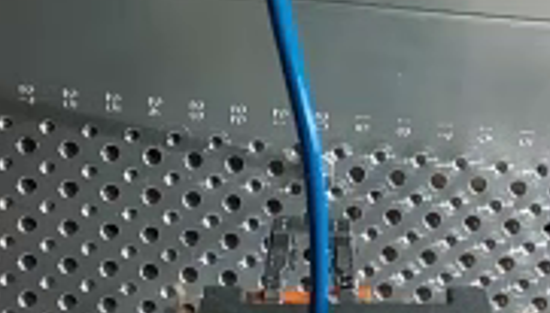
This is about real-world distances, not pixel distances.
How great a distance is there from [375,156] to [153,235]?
11.9 centimetres

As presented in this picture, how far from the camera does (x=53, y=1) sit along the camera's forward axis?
17.07 inches

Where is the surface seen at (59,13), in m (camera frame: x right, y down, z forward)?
(-0.099, -0.065, 0.435)

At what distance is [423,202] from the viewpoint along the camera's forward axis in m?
0.45

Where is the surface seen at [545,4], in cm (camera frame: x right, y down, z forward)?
(12.5, -7.0, 42.2)

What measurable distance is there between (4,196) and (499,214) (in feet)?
0.80

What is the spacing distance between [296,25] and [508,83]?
10.4 centimetres

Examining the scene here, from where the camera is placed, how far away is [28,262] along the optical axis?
46.9cm

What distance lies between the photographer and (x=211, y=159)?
44.8cm

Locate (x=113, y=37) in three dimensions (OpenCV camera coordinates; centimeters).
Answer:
(-7.4, -5.5, 43.6)

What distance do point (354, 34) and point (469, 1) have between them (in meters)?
0.06

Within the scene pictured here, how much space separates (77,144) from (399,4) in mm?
167

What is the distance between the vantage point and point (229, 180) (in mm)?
450

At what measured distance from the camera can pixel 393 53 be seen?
43.1 cm

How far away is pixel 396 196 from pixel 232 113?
9.0 cm

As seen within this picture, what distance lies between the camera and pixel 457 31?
427 mm

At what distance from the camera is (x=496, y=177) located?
0.44 m

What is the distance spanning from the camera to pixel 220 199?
0.45 metres
